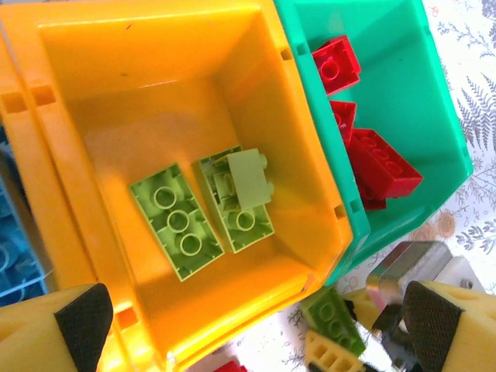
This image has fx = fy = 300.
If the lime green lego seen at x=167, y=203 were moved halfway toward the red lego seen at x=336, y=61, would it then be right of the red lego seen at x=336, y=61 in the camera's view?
No.
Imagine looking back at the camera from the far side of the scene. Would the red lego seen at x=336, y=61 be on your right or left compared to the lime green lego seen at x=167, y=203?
Left.
